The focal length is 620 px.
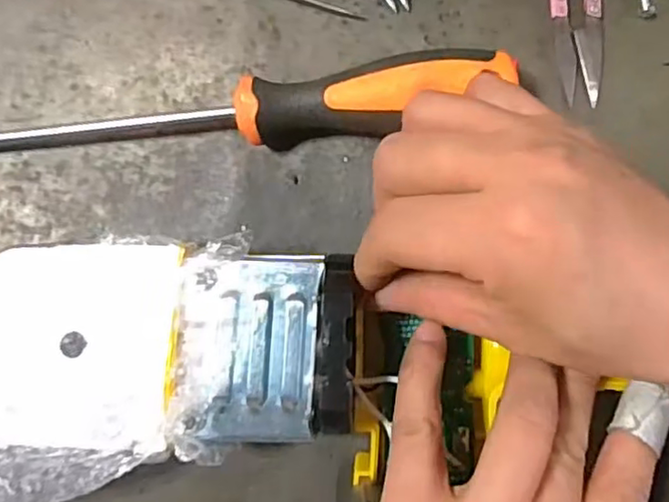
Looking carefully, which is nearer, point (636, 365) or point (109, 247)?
point (636, 365)

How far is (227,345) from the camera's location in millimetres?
217

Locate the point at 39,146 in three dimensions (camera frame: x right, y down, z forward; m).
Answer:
(-0.109, -0.041, 0.255)

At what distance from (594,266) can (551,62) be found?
12.0 centimetres

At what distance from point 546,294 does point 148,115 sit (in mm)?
171

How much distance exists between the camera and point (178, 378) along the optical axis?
219 mm

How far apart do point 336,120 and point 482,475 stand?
12.7cm

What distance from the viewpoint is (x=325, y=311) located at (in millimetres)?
200

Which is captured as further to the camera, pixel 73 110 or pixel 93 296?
pixel 73 110

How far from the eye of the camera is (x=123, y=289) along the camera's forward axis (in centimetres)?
22.3

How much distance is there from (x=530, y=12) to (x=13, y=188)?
210mm

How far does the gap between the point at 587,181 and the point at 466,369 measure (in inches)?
3.78

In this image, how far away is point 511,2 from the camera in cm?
23.8

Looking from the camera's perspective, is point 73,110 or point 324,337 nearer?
point 324,337

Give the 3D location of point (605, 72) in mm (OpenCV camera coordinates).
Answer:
(112, -74, 236)

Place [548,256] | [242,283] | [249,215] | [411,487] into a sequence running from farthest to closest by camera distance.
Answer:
1. [249,215]
2. [242,283]
3. [411,487]
4. [548,256]

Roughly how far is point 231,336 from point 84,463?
58mm

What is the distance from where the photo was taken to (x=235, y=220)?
24.9 cm

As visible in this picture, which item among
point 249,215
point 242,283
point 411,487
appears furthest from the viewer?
point 249,215

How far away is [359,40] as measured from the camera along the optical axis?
9.62 inches

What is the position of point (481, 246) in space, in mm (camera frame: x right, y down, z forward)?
(38, -1, 157)

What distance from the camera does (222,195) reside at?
25.0 centimetres

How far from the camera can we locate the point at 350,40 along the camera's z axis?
0.245m
